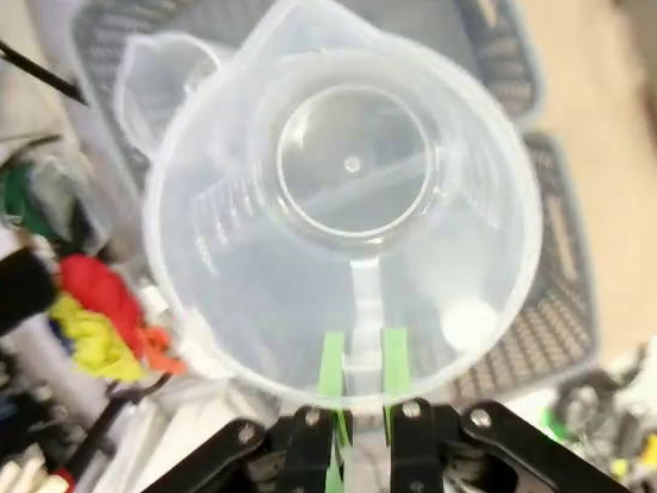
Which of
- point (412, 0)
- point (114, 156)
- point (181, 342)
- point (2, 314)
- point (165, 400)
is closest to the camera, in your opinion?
point (114, 156)

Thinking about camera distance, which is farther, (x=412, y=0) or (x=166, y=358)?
(x=166, y=358)

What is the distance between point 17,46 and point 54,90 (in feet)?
0.996

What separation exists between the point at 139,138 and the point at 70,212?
4.026 ft

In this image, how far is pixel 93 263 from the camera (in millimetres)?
1362

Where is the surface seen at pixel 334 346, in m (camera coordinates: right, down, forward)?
(0.002, 0.032, 0.136)

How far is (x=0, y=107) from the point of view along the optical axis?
134.9 centimetres

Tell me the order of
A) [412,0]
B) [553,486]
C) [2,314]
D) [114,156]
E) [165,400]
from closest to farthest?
1. [553,486]
2. [114,156]
3. [412,0]
4. [2,314]
5. [165,400]

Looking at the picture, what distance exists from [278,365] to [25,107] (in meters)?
1.792

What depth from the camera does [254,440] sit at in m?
0.099

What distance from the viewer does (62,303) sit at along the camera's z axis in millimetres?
1333

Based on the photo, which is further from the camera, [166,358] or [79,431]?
[79,431]

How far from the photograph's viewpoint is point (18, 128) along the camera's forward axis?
1373mm

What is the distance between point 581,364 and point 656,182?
22.6 cm

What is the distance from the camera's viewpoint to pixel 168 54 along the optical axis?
289mm

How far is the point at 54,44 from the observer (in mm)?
1248

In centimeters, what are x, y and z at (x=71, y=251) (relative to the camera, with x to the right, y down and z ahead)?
(-92.5, 1.9, 136.8)

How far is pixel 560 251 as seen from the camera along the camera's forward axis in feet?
1.114

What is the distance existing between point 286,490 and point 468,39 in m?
0.383

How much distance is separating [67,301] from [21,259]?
25.4 centimetres

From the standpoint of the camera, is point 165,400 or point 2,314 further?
point 165,400

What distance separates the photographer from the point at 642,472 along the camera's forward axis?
0.692 meters

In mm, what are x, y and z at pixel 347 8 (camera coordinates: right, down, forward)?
(17, -215, 350)
